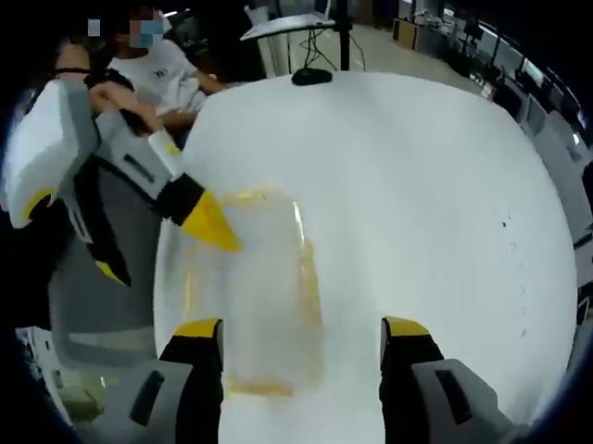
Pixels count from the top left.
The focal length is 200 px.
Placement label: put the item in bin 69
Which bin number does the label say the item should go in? Bin 69
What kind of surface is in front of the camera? A white tabletop
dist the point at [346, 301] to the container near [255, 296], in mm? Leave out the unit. 105
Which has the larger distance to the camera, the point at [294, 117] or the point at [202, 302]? point at [294, 117]
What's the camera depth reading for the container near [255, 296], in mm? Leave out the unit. 216
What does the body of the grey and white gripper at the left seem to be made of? Plastic
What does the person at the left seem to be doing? Holding a hand-held gripper over the table
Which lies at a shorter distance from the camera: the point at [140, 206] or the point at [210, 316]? point at [210, 316]
